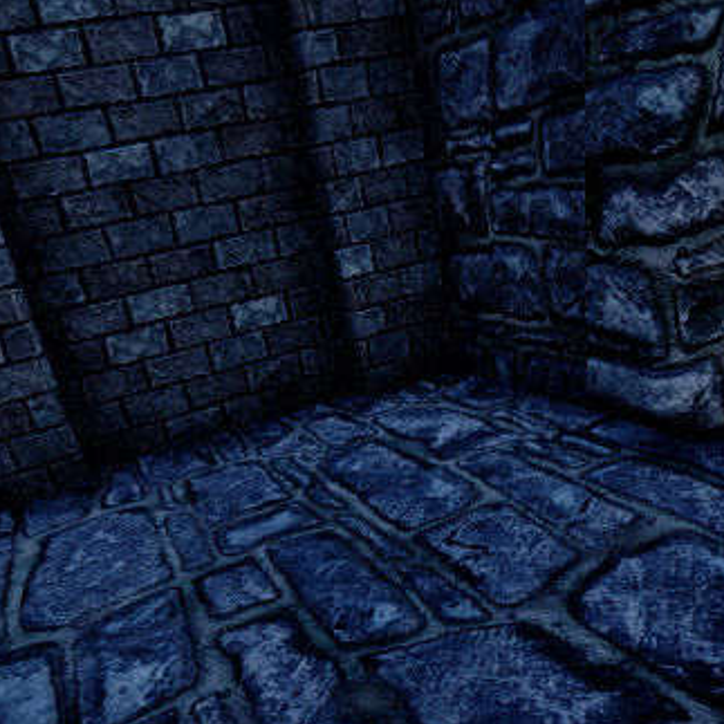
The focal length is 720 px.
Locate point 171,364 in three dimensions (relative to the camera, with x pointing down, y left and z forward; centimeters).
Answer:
(4, 113, 430)

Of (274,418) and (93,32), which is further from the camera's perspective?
(274,418)

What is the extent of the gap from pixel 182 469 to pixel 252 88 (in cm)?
216

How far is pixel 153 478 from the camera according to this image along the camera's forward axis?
3.89 meters

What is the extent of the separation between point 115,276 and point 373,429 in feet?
5.48

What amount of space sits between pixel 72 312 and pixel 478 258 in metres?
2.31

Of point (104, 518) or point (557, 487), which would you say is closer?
point (557, 487)

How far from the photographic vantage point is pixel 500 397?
4.14 metres

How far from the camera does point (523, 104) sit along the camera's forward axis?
366cm

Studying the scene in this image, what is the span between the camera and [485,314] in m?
4.40

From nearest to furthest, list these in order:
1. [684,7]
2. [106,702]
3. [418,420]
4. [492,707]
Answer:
1. [492,707]
2. [106,702]
3. [684,7]
4. [418,420]

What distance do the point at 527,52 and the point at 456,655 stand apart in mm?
2776

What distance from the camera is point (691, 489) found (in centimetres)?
267

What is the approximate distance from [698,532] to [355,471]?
1.59m

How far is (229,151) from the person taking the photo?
4.29 metres

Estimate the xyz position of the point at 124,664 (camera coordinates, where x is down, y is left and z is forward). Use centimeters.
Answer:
(99, 78, 220)

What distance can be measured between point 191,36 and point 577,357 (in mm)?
2644

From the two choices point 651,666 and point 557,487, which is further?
point 557,487

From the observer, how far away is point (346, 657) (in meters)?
2.03

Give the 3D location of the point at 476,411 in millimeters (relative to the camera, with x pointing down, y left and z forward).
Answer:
(297, -632, 3992)

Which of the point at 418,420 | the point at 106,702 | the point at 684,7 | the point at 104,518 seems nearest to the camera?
the point at 106,702

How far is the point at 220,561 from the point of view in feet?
9.14

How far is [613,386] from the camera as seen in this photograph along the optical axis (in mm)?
3144
